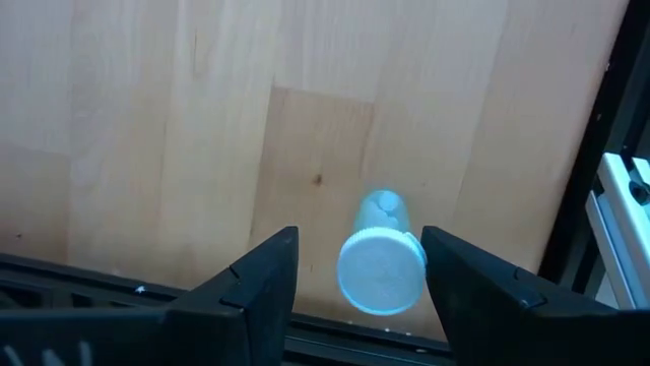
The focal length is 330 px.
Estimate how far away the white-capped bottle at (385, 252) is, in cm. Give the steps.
Real span ≈ 2.5 cm
Opposite edges: (339, 252), (424, 252)
Span in the image = 424 - 339 = 85 px
Depth = focal length × real span / span in the image = 330 × 2.5 / 85 = 9.7 cm
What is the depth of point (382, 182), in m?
0.16
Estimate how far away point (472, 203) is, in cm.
15.8
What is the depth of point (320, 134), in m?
0.15
